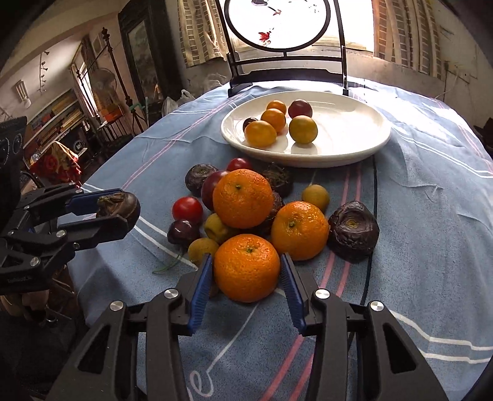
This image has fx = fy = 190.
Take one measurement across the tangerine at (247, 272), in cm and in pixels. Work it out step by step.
True size ≈ 4.4 cm
Endpoints: (246, 233), (248, 303)
Size in pixels = √((248 - 246)² + (303 - 233)²) = 70 px
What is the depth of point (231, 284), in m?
0.106
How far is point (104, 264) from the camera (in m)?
0.141
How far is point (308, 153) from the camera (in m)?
0.218
